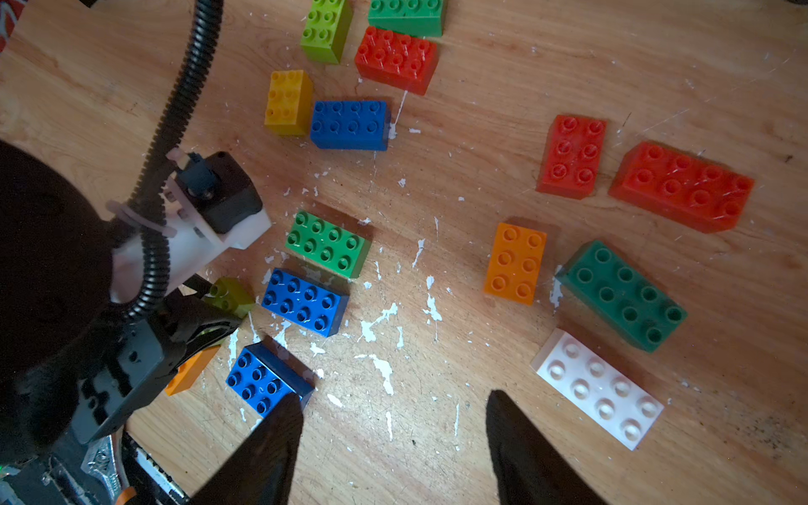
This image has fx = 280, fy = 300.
**Question:** Which way should the wrist camera pan, left or right, to push the lego at (x=683, y=188) out of the image soonest? Format: JSON
**Answer:** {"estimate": "left"}

**Question:** Say someone nudges the lego at (x=683, y=188) straight away from the middle of the picture. Would it slide left or right? Format: JSON
**Answer:** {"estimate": "right"}

**Question:** If the camera had to face away from the dark green brick at (x=610, y=286), which way would it rotate, right or left? Format: JSON
**Answer:** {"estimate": "left"}

